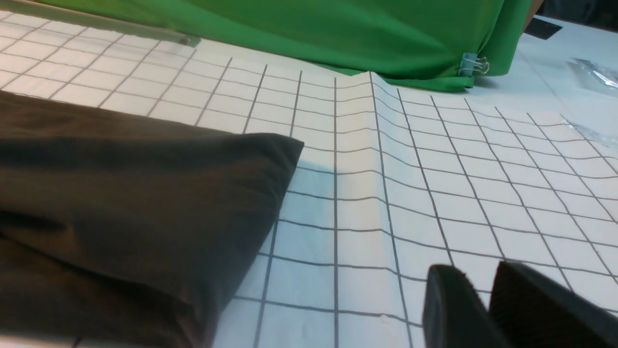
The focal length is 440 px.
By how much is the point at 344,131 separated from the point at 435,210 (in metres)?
0.141

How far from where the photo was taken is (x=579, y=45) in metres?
0.973

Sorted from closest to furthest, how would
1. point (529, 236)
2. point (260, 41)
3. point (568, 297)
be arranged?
point (568, 297) < point (529, 236) < point (260, 41)

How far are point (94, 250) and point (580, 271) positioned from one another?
0.357 meters

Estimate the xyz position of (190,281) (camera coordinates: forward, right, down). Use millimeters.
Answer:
(224, -65, 51)

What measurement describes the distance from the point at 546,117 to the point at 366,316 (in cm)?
46.2

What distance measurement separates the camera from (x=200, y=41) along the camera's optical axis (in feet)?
2.042

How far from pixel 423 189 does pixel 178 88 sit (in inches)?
11.65

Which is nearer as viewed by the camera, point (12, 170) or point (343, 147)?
point (12, 170)

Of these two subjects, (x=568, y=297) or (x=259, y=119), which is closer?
(x=568, y=297)

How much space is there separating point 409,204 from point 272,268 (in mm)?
149

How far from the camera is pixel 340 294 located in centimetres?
30.1

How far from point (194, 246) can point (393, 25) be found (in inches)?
18.41

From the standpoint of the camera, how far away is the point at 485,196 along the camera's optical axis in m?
0.426

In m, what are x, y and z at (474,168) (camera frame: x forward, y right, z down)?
(0.466, 0.166, -0.014)

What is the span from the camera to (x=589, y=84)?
2.480 ft

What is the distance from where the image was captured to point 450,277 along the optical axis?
0.327ft

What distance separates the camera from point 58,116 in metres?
0.393

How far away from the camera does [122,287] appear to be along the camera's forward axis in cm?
23.6

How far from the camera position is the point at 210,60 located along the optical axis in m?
0.580

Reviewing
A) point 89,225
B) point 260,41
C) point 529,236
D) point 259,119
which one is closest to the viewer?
point 89,225

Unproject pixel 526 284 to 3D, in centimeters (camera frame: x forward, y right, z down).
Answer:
(9.4, 4.5, 2.2)

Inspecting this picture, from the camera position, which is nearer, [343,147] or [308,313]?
[308,313]
